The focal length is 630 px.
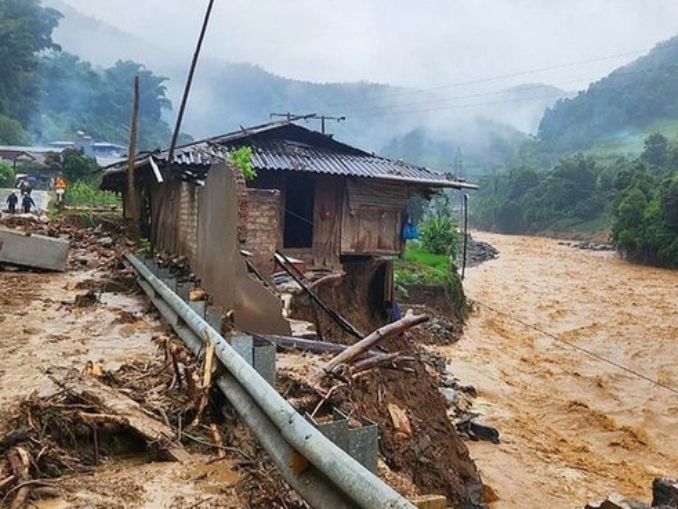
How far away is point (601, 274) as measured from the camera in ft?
110

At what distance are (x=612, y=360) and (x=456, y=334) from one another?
15.5ft

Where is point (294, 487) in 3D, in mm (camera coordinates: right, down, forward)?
(-165, 894, 2461)

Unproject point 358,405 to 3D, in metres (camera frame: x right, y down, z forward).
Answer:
(0.14, 1.05, 4.39)

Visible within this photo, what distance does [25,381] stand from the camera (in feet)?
14.4

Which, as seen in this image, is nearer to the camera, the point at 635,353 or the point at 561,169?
the point at 635,353

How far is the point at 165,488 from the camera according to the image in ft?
9.17

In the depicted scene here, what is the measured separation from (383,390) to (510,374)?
38.7 feet

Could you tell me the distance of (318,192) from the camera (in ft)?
45.5

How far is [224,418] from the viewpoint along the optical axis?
140 inches

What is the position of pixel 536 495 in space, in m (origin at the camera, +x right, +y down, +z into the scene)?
(2.84, 3.46, 8.87)

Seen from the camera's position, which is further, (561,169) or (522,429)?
(561,169)

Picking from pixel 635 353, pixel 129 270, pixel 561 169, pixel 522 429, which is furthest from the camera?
pixel 561 169

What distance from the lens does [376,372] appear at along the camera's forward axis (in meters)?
5.47

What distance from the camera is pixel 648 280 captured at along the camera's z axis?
31325mm

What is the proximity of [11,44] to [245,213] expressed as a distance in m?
60.0

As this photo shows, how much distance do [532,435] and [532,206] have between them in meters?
55.6

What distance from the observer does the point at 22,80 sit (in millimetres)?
61092

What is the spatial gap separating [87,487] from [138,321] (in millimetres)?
3872

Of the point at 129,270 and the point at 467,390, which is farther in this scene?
the point at 467,390

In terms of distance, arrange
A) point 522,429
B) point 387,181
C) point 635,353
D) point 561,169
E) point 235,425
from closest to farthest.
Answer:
point 235,425 → point 522,429 → point 387,181 → point 635,353 → point 561,169

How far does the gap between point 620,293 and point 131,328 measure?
25531 mm

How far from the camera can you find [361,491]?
202 cm
